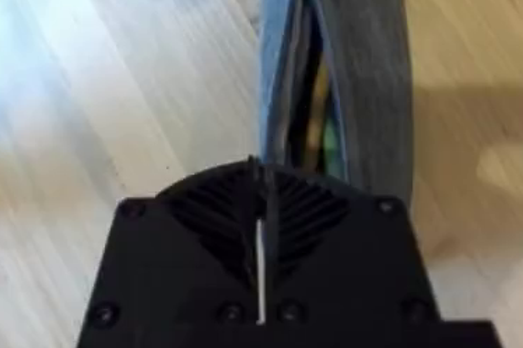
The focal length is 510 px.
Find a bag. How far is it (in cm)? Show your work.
Location: (364, 49)
Opposite edges: (259, 50), (409, 50)
Apparent size = 409 - 259 = 150 px
True size ≈ 8.1 cm
Distance = focal length · true size / apparent size = 510 · 8.1 / 150 = 27.5 cm
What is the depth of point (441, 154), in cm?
32.0
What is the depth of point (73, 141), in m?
0.38
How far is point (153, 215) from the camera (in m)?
0.14
